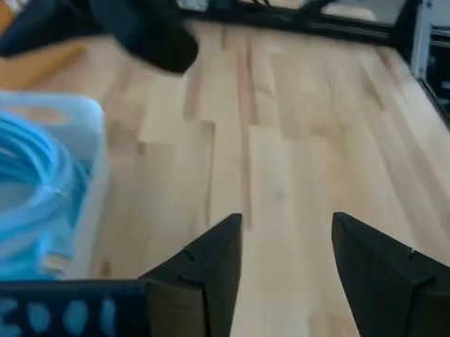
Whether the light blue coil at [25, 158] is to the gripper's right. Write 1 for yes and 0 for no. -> 0
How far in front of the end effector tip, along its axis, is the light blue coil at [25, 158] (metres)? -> approx. 0.141 metres
